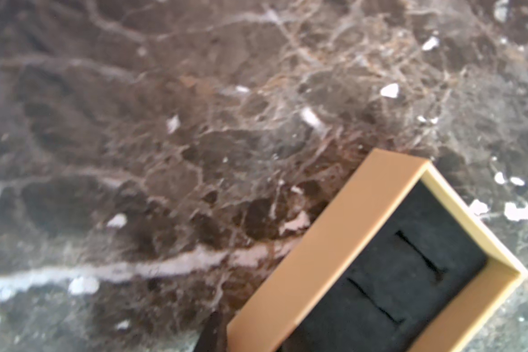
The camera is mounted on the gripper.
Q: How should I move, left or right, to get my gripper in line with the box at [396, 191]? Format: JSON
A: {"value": "right"}
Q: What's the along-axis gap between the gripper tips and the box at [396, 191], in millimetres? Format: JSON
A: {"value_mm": 5}
